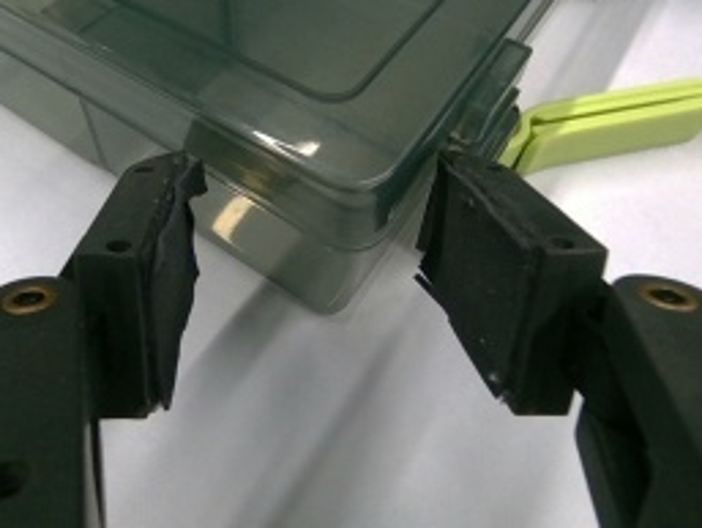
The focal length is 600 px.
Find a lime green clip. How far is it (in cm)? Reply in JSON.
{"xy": [599, 124], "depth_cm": 14.0}
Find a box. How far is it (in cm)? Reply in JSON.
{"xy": [271, 20], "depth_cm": 10.4}
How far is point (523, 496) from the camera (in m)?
0.105
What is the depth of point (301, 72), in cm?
9.8
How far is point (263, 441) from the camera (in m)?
0.110
